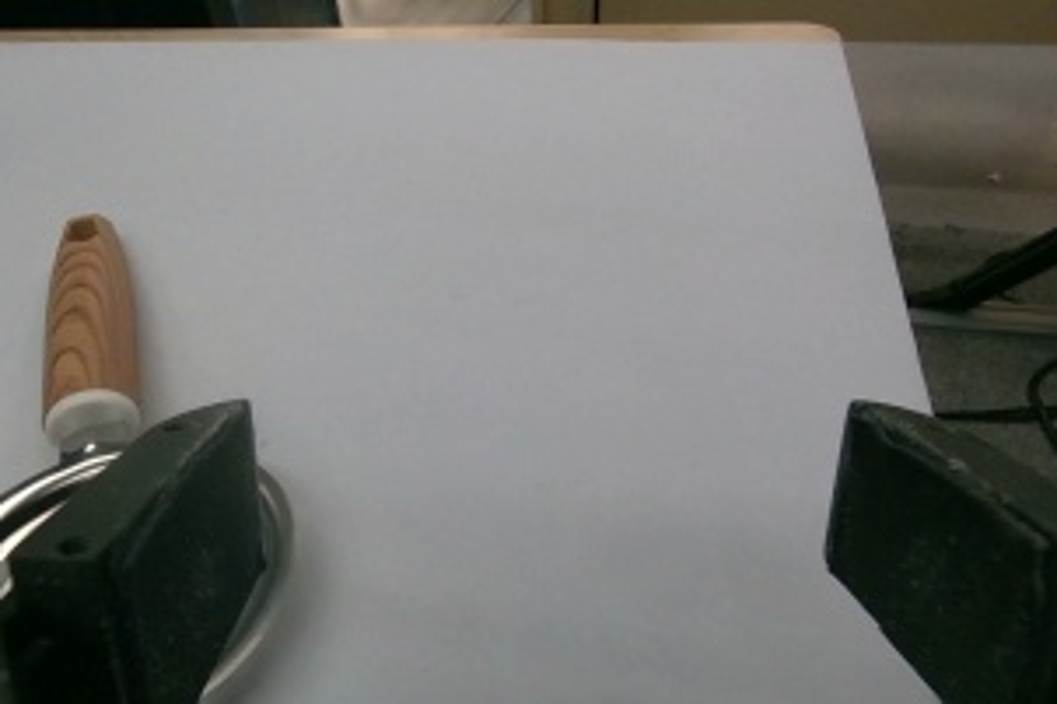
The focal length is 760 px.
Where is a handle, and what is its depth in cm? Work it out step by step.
Location: (89, 408)
Endpoints: (47, 332), (134, 332)
Apparent size = 134 - 47 = 87 px
True size: about 2.1 cm
Depth = focal length * true size / apparent size = 760 * 2.1 / 87 = 18.3 cm
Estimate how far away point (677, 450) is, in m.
0.17
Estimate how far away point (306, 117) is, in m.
0.34
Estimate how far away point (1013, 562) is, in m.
0.07
